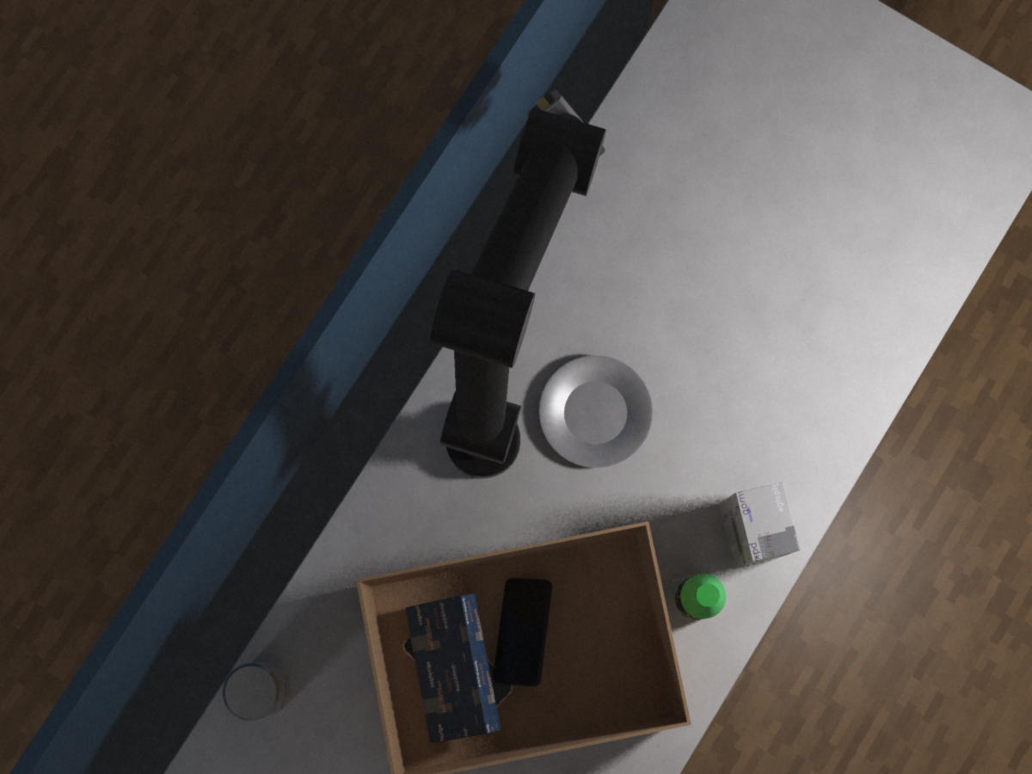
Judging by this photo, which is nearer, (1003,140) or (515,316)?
(515,316)

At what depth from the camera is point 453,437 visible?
206.8 centimetres

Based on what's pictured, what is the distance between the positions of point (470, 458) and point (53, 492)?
3.396 ft

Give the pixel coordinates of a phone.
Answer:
(522, 632)

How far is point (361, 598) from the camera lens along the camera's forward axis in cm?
206.2

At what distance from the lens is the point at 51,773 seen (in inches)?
77.88

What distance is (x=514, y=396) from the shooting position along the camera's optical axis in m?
2.27

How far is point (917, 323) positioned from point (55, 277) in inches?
61.88

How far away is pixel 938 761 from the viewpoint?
9.320ft

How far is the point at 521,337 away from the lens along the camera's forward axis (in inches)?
63.43

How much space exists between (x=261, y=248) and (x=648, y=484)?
1.05m

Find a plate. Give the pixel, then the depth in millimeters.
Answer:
[595,411], 2267 millimeters

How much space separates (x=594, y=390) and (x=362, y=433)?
1.739ft

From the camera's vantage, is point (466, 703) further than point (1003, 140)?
No

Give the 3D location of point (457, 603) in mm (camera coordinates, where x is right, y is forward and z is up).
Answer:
(-77, 2154, -287)

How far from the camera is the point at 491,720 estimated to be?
2.14 metres

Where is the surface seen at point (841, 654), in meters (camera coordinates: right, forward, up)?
(0.575, 2.870, -0.473)

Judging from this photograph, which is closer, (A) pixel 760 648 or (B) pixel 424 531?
(B) pixel 424 531

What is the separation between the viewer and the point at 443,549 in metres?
2.24
